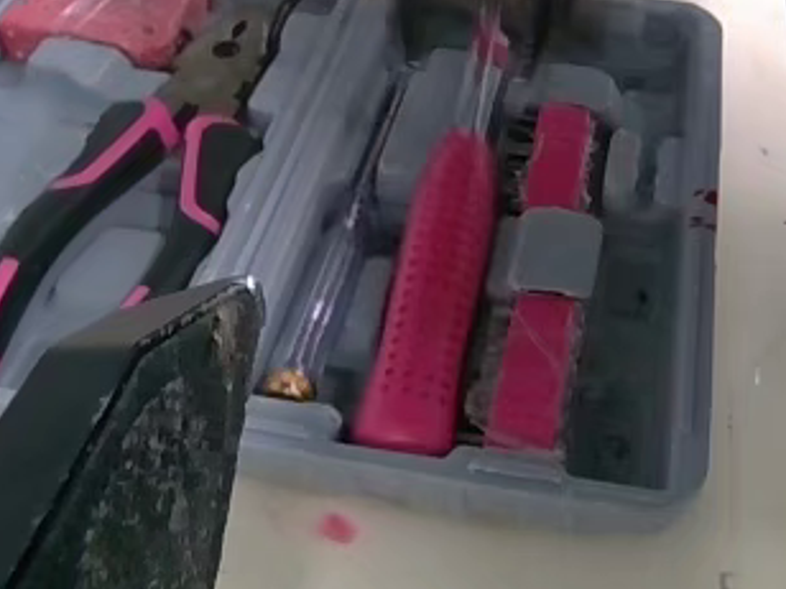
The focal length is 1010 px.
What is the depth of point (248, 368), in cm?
10.1
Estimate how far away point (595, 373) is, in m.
0.25
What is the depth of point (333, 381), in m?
0.24
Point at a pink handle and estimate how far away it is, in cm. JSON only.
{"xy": [409, 409], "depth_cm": 22.3}
